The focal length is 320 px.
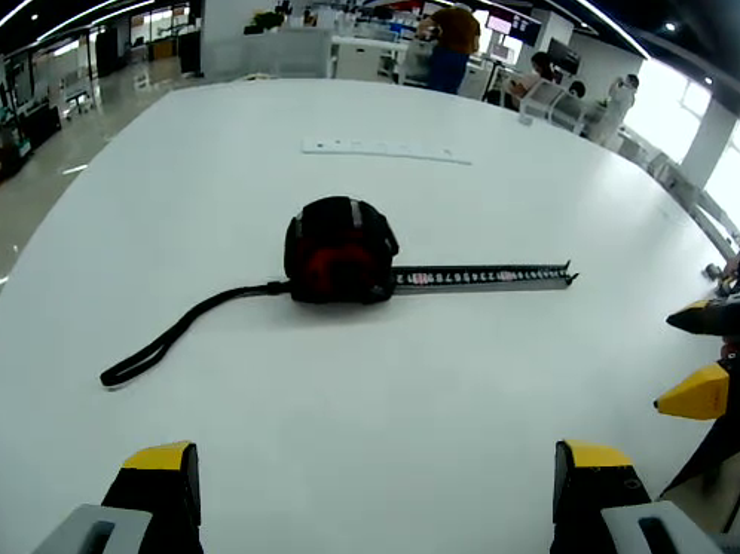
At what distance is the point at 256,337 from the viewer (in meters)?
0.235

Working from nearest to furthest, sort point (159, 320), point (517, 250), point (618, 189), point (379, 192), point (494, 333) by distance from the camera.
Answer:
point (159, 320), point (494, 333), point (517, 250), point (379, 192), point (618, 189)

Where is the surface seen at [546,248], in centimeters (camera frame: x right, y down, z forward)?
(24.0, -4.1, 38.2)

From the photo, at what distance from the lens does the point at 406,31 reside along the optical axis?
3426 millimetres

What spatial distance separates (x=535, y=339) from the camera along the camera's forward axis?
27.2 centimetres

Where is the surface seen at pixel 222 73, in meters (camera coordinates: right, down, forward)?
(-0.547, -0.740, 0.875)

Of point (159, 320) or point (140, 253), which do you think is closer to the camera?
point (159, 320)

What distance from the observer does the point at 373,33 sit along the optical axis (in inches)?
135.96

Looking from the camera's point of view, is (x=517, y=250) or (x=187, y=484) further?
(x=517, y=250)

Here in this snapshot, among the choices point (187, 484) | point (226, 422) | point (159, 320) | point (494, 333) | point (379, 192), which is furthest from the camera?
point (379, 192)

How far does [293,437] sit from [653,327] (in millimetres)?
481

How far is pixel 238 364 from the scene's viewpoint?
21.8 centimetres

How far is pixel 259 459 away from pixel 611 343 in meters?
0.374

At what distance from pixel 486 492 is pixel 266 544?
15.3cm

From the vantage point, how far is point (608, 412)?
0.220 metres

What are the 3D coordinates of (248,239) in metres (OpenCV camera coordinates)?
(-0.127, -0.039, 0.311)

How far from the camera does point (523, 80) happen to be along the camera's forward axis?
116.47 inches

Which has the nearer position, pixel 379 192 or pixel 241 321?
pixel 241 321

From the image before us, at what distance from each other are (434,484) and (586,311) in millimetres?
275

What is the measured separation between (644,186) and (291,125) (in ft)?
4.298

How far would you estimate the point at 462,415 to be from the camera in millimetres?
213

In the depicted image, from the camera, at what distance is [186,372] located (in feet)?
0.672

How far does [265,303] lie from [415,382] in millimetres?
141
